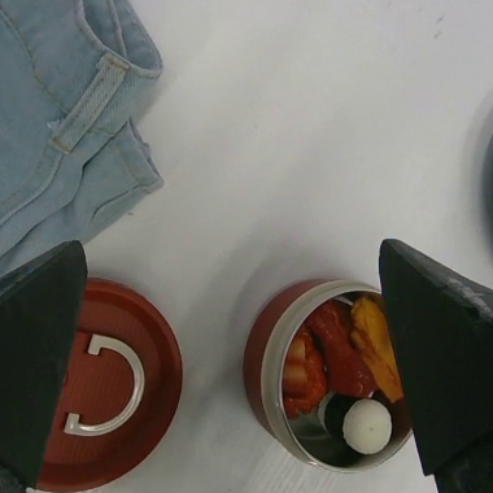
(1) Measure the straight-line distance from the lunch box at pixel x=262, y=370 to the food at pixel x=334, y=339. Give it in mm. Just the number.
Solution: 51
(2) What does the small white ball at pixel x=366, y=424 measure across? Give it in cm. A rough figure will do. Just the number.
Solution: 3
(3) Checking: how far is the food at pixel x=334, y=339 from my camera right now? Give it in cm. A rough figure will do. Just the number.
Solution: 32
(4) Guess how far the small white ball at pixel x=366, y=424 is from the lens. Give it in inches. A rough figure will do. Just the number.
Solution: 12
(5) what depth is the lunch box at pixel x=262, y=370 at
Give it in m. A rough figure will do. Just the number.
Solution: 0.30
